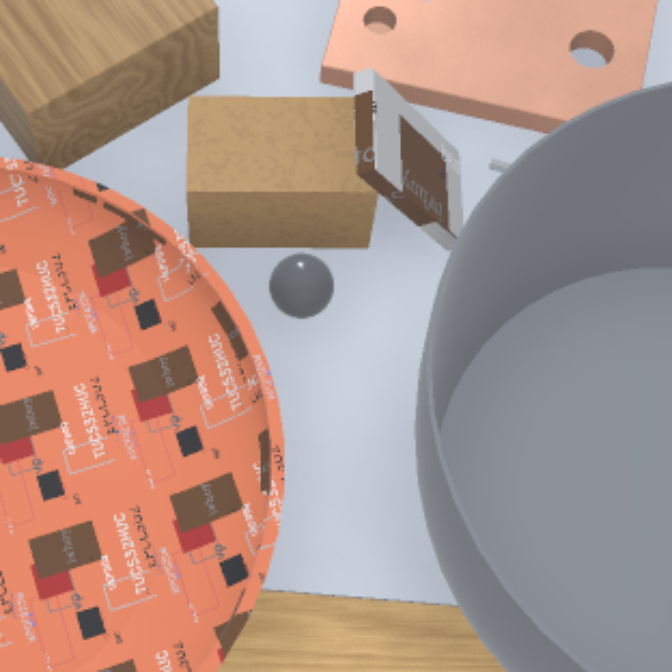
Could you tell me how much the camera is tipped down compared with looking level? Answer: Roughly 67°.
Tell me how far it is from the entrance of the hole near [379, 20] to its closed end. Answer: Roughly 1.2 cm.
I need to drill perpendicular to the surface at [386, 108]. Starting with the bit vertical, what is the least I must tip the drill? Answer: Roughly 56°.
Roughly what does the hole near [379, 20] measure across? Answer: Roughly 1.4 cm.
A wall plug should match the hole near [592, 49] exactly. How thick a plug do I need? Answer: Roughly 1.9 cm.
